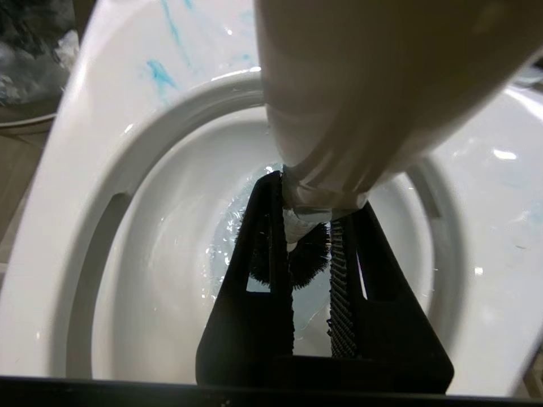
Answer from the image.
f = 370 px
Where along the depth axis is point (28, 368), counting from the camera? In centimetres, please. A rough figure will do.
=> It's roughly 26 centimetres from the lens.
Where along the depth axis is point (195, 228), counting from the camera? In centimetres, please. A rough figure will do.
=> It's roughly 39 centimetres from the lens.
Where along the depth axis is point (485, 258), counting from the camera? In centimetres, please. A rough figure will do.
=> It's roughly 25 centimetres from the lens.
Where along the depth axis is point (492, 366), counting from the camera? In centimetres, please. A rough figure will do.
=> It's roughly 25 centimetres from the lens.
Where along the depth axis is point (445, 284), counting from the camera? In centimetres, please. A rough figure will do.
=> It's roughly 28 centimetres from the lens.
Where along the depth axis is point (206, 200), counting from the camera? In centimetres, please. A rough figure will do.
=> It's roughly 39 centimetres from the lens.
